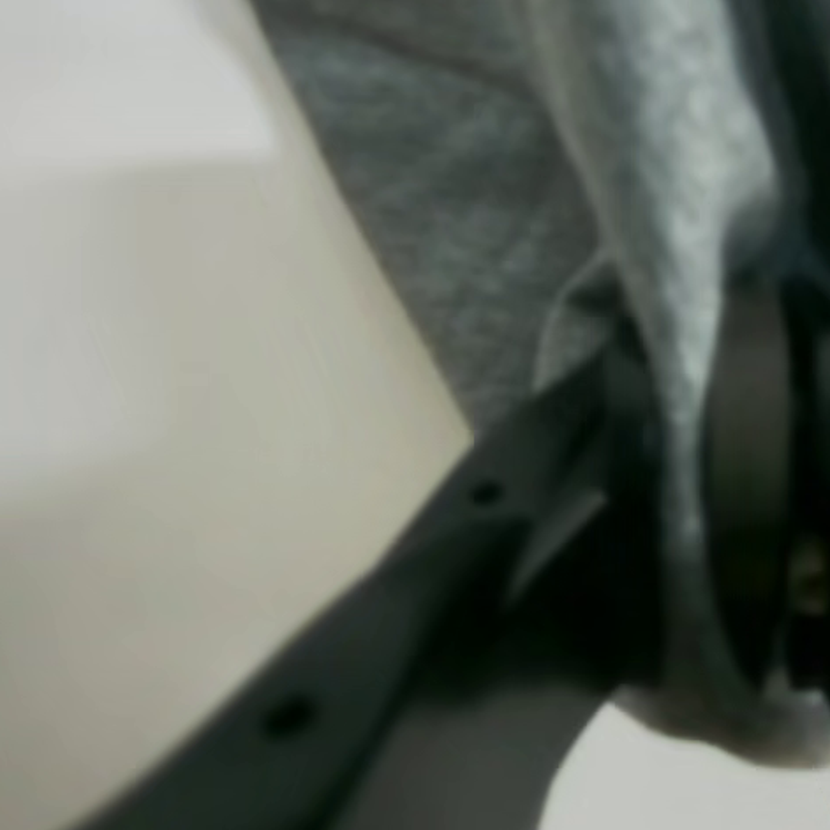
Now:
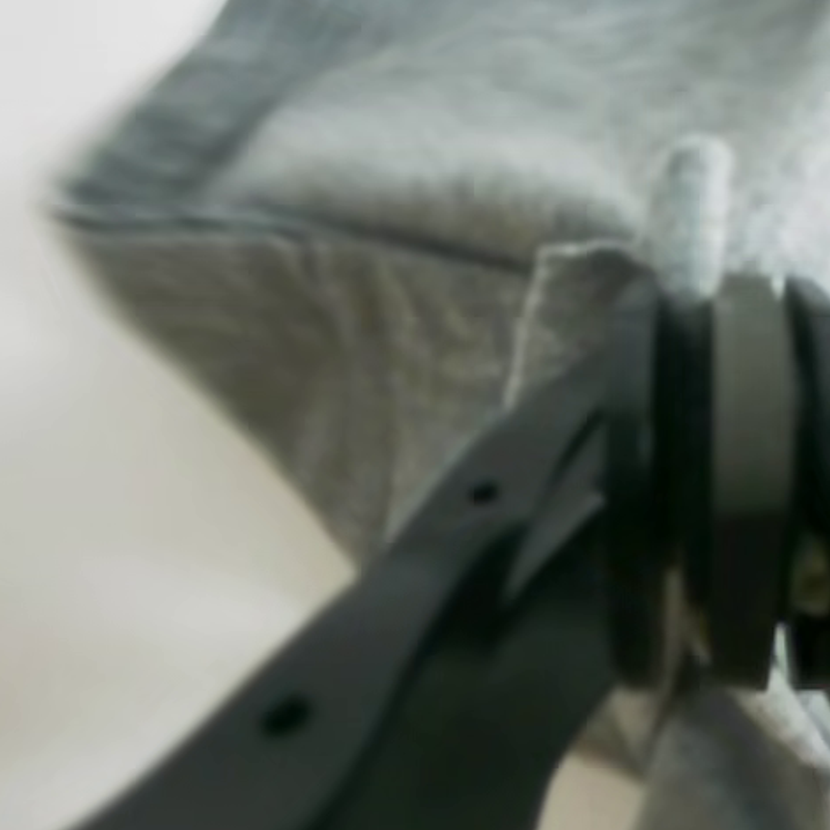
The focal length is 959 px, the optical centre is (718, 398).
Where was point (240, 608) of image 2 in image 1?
[110, 370]
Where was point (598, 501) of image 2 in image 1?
on the gripper
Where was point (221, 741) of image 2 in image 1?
on the gripper
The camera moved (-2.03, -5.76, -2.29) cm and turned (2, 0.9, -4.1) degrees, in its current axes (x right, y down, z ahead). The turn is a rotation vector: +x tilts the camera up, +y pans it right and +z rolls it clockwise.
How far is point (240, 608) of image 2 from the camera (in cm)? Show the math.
In image 1: (110, 370)
Lens distortion: small
With the camera's turn undone = (110, 370) rotated by (-2, -0.9, 4.1) degrees = (92, 359)
Disparity in y = 359 − 608 = -249 px
Pixels from centre = 359 − 398 = -39 px
Depth = (focal length × move down − pixels from centre × move ahead) ÷ disparity = (959 × (-5.76) − (-39) × (-2.29)) ÷ (-249) = (-5523.84 − 89.31) ÷ (-249) = -5613.15 ÷ (-249) = 22.5 cm
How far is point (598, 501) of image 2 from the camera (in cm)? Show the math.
In image 1: it moves with the camera, so can't triangulate
Depth ≈ 9.0 cm
